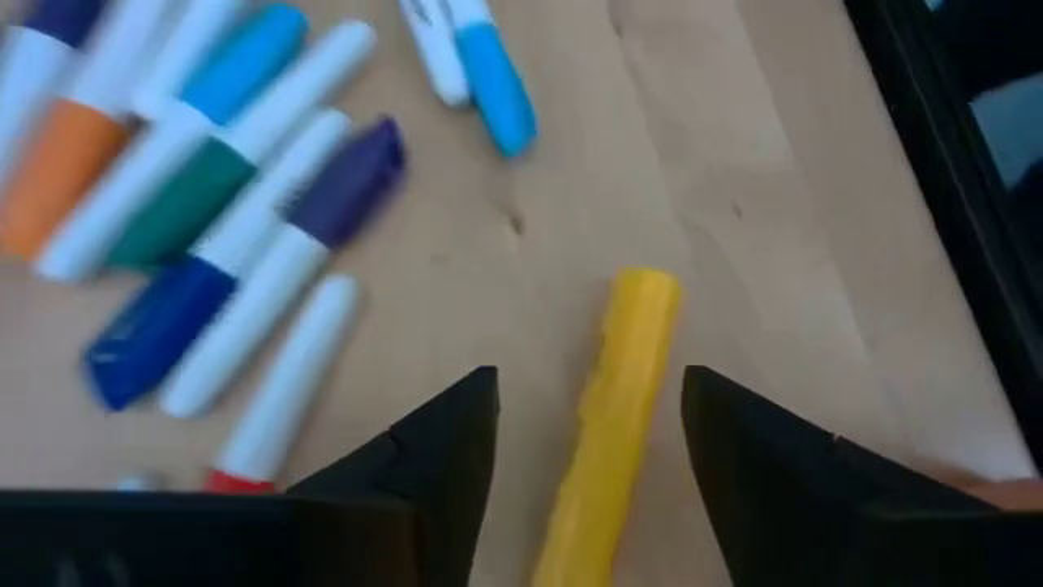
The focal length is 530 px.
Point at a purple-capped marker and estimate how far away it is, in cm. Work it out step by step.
Position in the image: (312, 220)
Endpoints: (163, 407), (398, 133)
Apparent size = √((398 − 163)² + (407 − 133)²) = 361 px
Actual size ≈ 8.7 cm
Distance from the camera = focal length × actual size / apparent size = 530 × 8.7 / 361 = 12.8 cm
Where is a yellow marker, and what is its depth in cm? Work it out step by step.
Position in the image: (618, 410)
Endpoints: (577, 422), (646, 441)
Apparent size = √((646 − 577)² + (441 − 422)²) = 72 px
Actual size ≈ 1.8 cm
Distance from the camera = focal length × actual size / apparent size = 530 × 1.8 / 72 = 13.2 cm
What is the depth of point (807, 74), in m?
0.187
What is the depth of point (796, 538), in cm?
6.4
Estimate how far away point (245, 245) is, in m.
0.125
